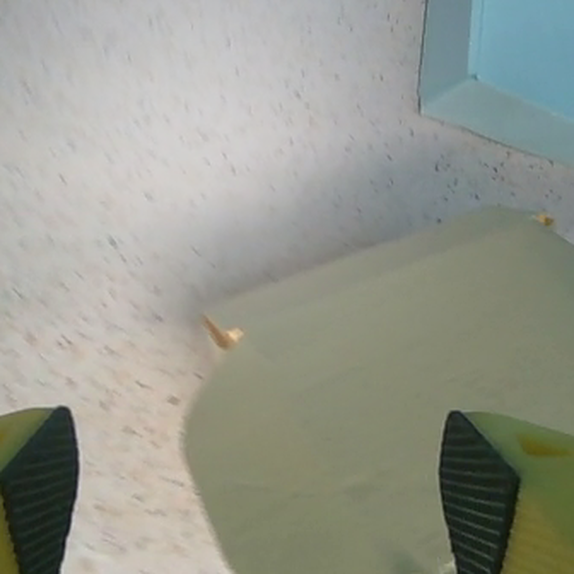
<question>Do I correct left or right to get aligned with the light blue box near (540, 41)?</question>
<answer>right</answer>
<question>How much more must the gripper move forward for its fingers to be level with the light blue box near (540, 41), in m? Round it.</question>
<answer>0.31</answer>
